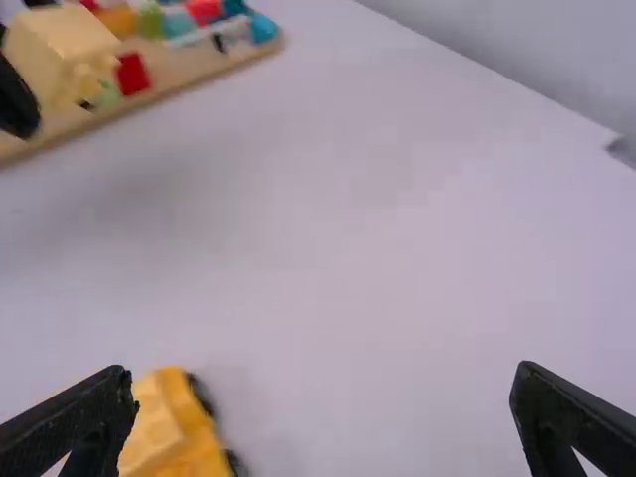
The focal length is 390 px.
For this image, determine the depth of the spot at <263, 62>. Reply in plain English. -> Maybe 17.3 inches.
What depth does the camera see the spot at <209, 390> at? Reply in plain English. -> That's 8.9 inches.
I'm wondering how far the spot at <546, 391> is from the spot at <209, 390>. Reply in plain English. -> 7.6 inches or so.
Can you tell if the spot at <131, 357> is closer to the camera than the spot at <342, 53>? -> Yes.
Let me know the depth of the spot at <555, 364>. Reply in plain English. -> It's 8.8 inches away.
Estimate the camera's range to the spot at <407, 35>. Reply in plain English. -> Its depth is about 18.0 inches.
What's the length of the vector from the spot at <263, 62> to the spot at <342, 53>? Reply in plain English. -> It's about 3.5 inches.
